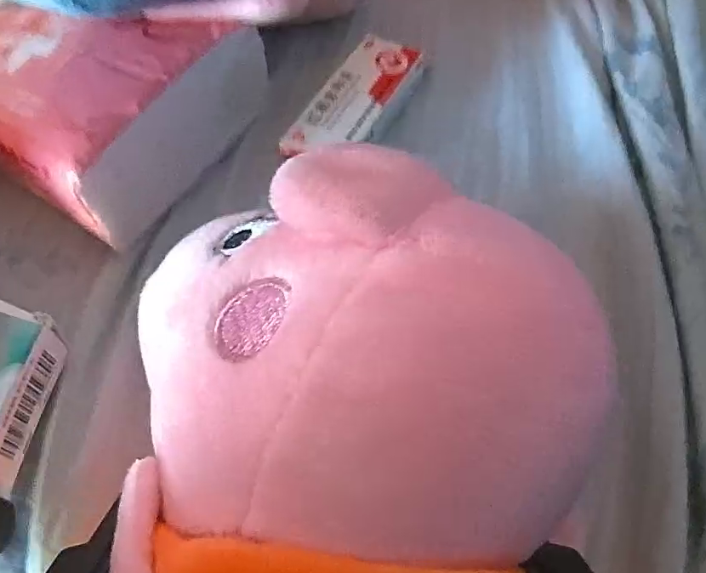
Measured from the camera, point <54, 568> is 0.072 metres away.
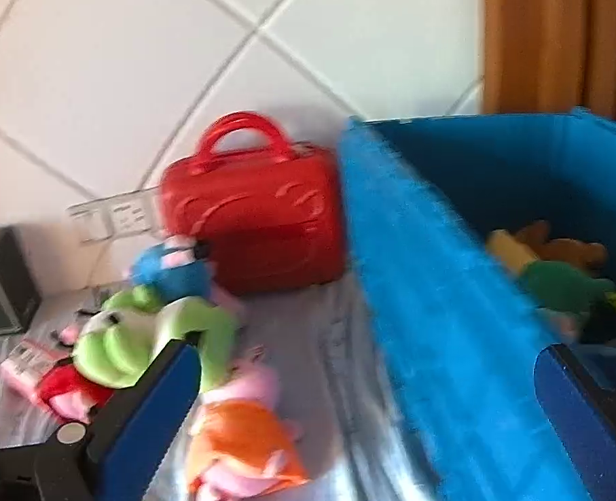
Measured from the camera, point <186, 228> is 0.628 metres away.
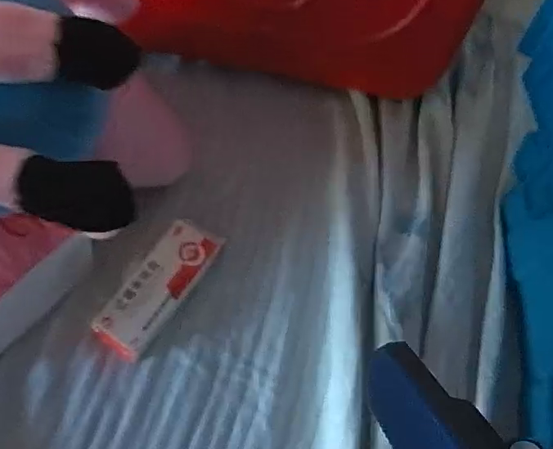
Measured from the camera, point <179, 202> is 0.270 metres away.
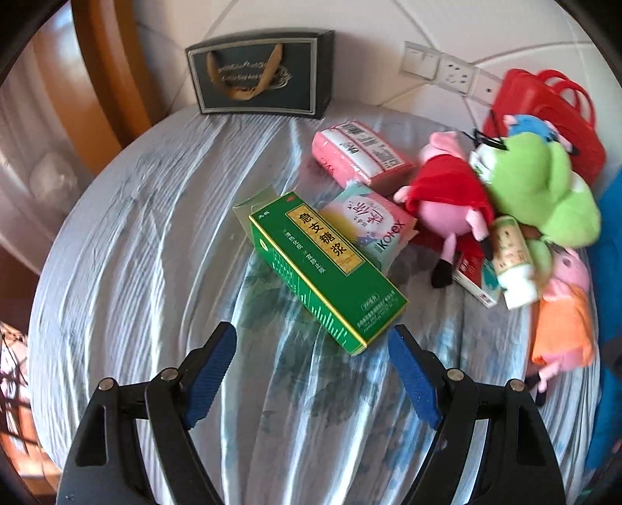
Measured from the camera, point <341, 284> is 0.183 metres away.
